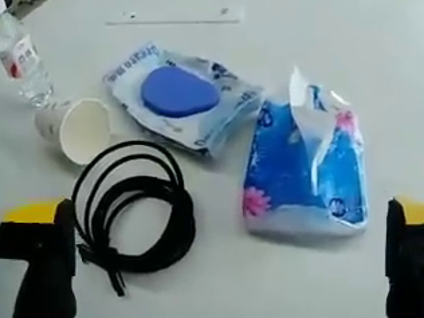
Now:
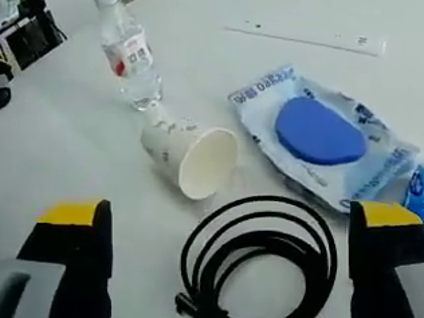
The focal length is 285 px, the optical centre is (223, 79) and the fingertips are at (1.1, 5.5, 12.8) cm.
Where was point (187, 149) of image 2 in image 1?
[63, 118]
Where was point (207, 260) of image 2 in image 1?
[93, 211]
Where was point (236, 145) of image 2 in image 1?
[108, 114]
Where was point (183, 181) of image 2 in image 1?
[66, 148]
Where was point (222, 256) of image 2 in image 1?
[106, 206]
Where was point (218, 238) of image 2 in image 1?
[97, 189]
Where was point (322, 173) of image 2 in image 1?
[179, 123]
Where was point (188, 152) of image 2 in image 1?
[64, 120]
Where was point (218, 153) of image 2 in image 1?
[91, 120]
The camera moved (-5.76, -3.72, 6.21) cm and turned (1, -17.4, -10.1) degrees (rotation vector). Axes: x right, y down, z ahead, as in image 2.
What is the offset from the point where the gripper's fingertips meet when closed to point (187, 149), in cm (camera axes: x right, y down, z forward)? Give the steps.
Match in image 1: (63, 118)
Lens distortion: significant, but it mostly cancels in the depth
With the camera's turn undone = (63, 118) rotated by (-1, 17.4, 10.1) degrees = (158, 100)
Shift in y = 100 - 149 = -49 px
Pixels from centre = 100 - 79 = 21 px
Depth = (focal length * move down - pixels from centre * move ahead) / shift = (285 * (-3.72) - 21 * 6.21) / (-49) = (-1060.2 - 130.41) / (-49) = -1190.61 / (-49) = 24.3 cm
Right of the camera: about -3.2 cm
Down from the camera: about 6.1 cm
Offset = (right, down, depth) - fingertips = (-3.2, 6.1, 24.3) - (1.1, 5.5, 12.8) = (-4.3, 0.6, 11.5) cm
Between the fingers? no
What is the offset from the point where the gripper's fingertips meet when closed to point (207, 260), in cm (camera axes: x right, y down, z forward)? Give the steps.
Match in image 1: (93, 211)
Lens distortion: too large to triangulate
Depth: about 21.8 cm
Right of the camera: about -1.5 cm
Down from the camera: about 16.4 cm
Offset = (right, down, depth) - fingertips = (-1.5, 16.4, 21.8) - (1.1, 5.5, 12.8) = (-2.6, 10.9, 9.0) cm
Between the fingers? no
